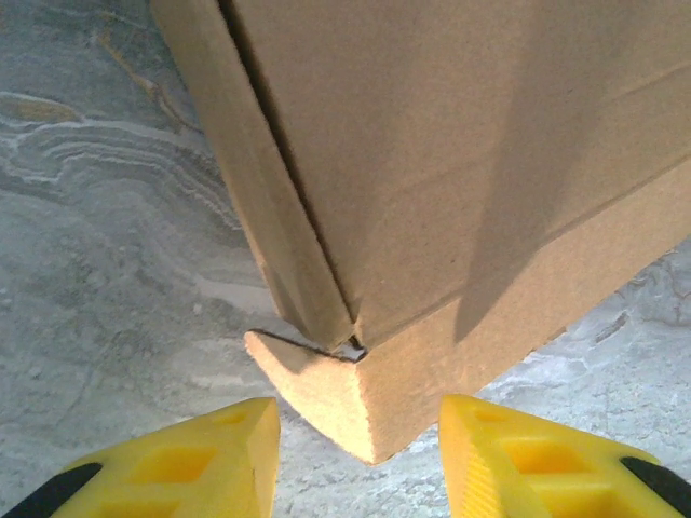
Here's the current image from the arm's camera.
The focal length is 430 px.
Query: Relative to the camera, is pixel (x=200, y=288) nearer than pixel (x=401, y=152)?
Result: no
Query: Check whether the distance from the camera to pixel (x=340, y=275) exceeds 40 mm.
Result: yes
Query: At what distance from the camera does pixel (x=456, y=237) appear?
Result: about 96 mm
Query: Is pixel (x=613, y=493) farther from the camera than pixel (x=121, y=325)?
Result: no
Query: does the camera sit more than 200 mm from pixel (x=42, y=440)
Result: no
